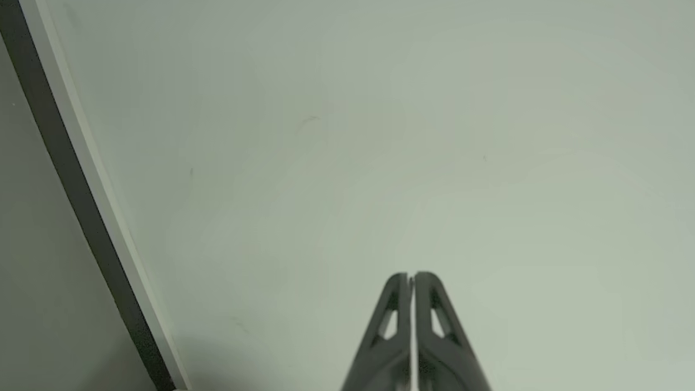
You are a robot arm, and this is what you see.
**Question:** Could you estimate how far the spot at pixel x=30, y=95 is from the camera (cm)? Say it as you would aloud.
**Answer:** sixty centimetres

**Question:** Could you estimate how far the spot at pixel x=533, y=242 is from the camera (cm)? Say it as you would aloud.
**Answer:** sixty centimetres

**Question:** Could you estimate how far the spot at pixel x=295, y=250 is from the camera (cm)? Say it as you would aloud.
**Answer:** sixty-six centimetres

